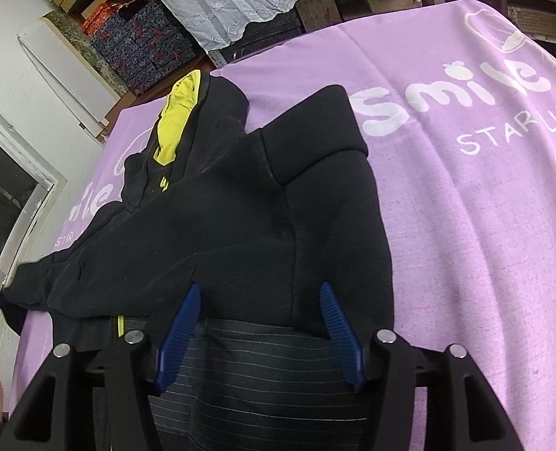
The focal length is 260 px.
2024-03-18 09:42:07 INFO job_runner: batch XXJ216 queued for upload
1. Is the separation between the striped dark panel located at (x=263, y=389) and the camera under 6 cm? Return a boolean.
false
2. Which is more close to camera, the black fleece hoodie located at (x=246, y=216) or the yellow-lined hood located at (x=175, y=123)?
the black fleece hoodie
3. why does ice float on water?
ice is less dense than liquid water because its molecules spread out when it freezes.
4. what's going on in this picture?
a dark garment with a bit of yellow lining is laid out on a purple sheet with white lettering, with two black and blue gripper fingers in front of it.
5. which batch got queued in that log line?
batch XXJ216
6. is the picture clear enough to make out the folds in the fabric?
yes, it's bright and sharp enough to see the folds and seams.
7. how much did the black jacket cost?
i can't tell what it cost from a photo.
